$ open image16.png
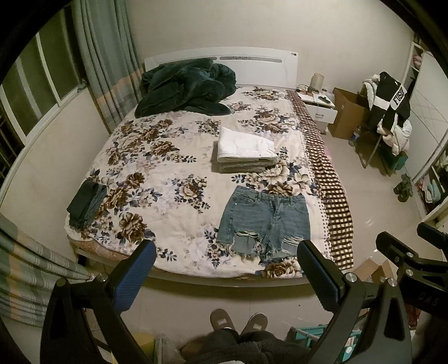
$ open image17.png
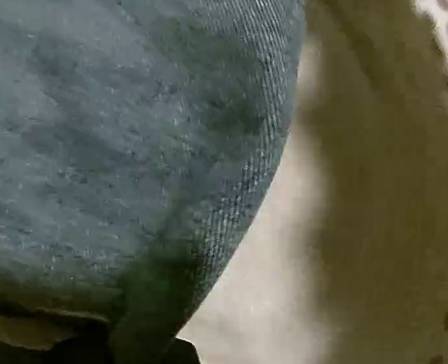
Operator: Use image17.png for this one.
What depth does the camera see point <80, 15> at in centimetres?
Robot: 12.2
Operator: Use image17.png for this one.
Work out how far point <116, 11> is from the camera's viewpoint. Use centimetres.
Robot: 12.5
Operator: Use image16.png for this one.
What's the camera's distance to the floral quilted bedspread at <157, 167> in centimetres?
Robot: 104.6
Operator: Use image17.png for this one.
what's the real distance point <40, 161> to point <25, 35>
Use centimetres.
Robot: 4.6
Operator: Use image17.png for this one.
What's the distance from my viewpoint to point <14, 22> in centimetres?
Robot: 11.7
